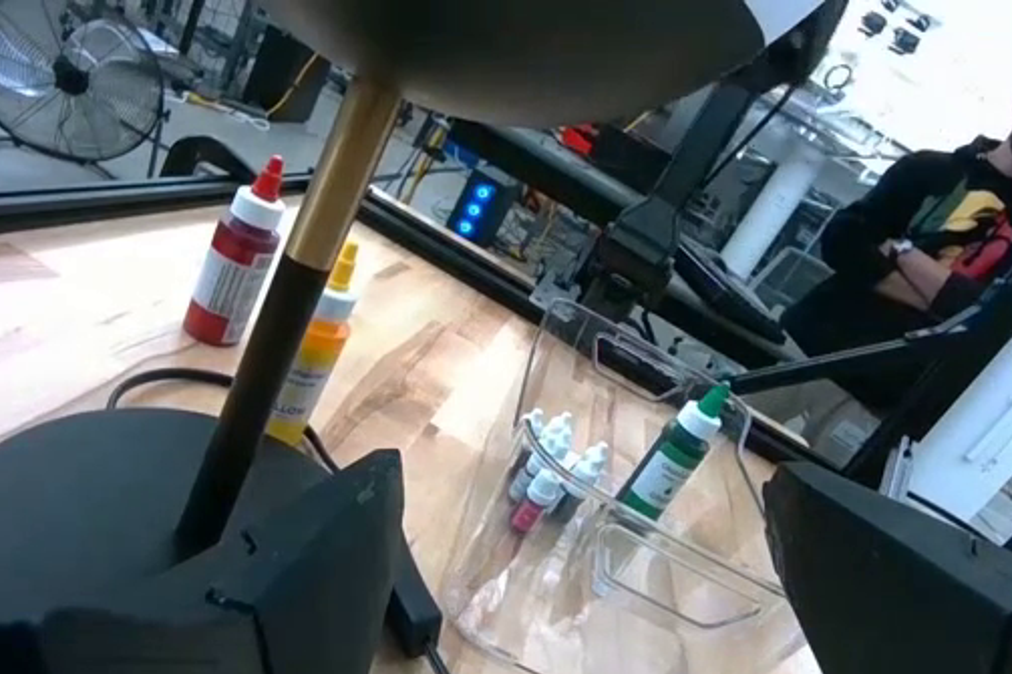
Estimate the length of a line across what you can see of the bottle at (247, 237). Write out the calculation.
Physical size ≈ 12.6 cm
Edges: (205, 343), (279, 158)
Apparent size = √((279 − 205)² + (343 − 158)²) = 199 px
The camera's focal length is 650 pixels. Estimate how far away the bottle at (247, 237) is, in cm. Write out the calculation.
Distance = focal length × physical size / apparent size = 650 × 12.6 / 199 = 41.2 cm
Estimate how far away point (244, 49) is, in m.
2.952
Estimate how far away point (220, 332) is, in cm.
41.4
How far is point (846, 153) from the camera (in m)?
3.451
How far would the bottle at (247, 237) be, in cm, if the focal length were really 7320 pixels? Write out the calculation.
Distance = focal length × physical size / apparent size = 7320 × 12.6 / 199 = 463.5 cm
